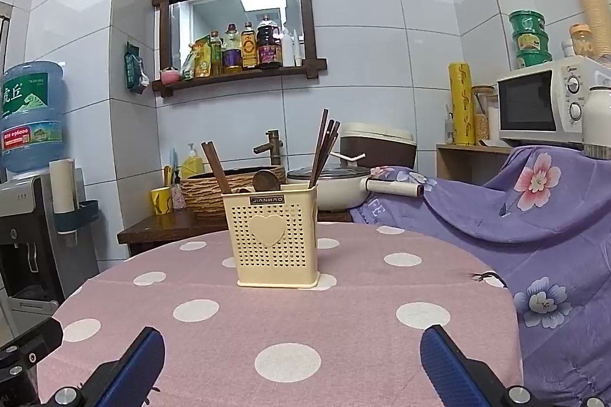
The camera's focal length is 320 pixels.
**Question:** width of the cream perforated utensil holder? A rough figure will do.
**Answer:** About 0.13 metres

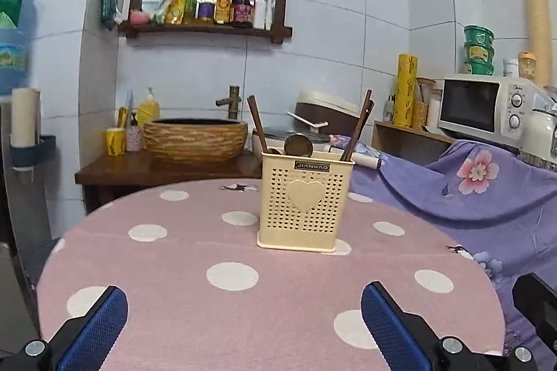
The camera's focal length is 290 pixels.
**Question:** width of the cream utensil holder? A rough figure will do.
**Answer:** About 0.13 metres

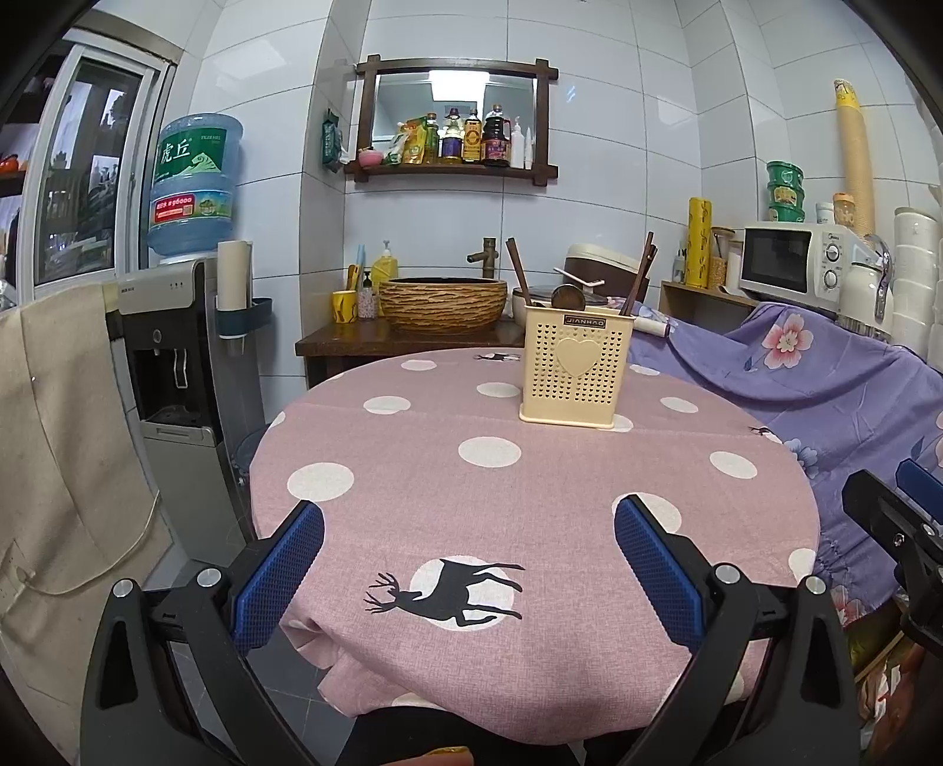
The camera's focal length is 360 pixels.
**Question:** width of the woven basin? A rough figure will do.
**Answer:** About 0.15 metres

